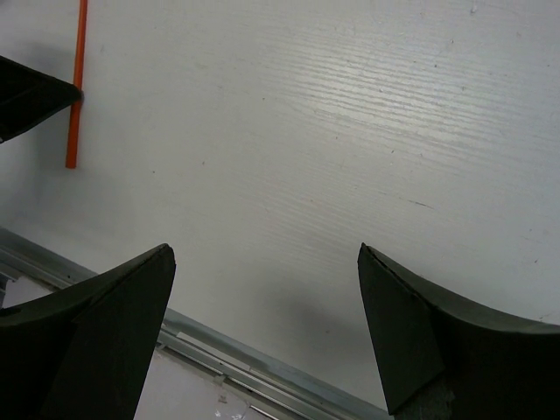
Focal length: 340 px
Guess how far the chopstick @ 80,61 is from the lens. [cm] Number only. 31.3
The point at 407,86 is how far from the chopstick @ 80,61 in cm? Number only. 28.9
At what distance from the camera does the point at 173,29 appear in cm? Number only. 28.3
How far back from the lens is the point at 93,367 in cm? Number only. 8.6
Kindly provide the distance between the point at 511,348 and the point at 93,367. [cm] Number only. 9.1
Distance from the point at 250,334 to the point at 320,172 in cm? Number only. 14.5
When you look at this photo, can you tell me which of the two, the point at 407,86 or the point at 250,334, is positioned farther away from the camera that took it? point at 250,334
